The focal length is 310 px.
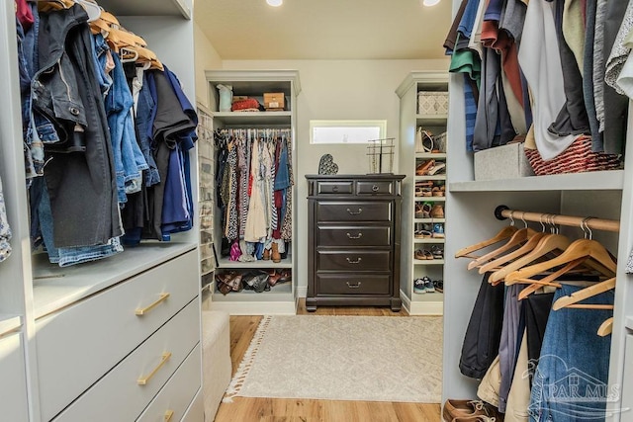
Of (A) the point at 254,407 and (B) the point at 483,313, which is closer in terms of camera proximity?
(B) the point at 483,313

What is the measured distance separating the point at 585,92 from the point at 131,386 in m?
1.35

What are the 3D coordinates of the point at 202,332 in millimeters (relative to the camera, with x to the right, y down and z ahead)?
(-533, 567, 1461)

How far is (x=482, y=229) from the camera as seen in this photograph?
137cm

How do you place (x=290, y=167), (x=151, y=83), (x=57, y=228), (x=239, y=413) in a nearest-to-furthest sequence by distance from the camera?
(x=57, y=228) → (x=151, y=83) → (x=239, y=413) → (x=290, y=167)

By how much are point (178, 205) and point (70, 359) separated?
23.5 inches

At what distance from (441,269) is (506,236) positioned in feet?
6.20

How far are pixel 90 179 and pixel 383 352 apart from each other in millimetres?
2001

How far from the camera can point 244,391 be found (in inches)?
68.3

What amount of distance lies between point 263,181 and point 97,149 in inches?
76.7

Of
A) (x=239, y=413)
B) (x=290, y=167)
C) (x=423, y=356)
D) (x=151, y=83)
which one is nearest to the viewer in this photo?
(x=151, y=83)

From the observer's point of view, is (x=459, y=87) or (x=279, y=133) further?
(x=279, y=133)

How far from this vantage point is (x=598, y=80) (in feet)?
2.05

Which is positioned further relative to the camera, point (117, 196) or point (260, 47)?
point (260, 47)

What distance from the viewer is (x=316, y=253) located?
2818 millimetres

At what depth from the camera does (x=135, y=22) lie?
1317 mm

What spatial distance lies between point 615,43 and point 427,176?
2241mm

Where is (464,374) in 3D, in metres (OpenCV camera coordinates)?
(0.57, 0.63, 1.21)

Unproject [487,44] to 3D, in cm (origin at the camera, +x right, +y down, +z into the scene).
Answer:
(56, -54, 102)

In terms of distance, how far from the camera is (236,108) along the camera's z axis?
2771 millimetres

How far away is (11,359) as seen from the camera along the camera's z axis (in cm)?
55

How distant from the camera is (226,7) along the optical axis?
230 centimetres

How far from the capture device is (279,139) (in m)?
2.79
